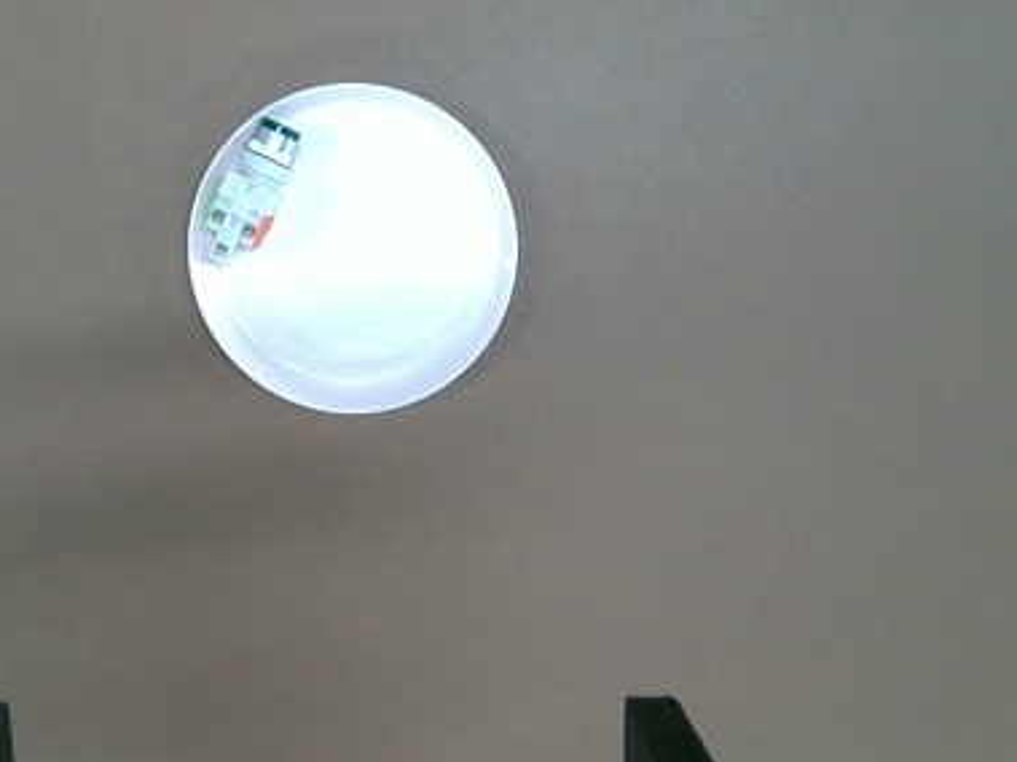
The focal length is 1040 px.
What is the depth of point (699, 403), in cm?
60.3
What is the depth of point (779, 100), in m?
0.578
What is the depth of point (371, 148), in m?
0.583
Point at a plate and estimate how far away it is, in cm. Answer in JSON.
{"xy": [371, 296], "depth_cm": 59.7}
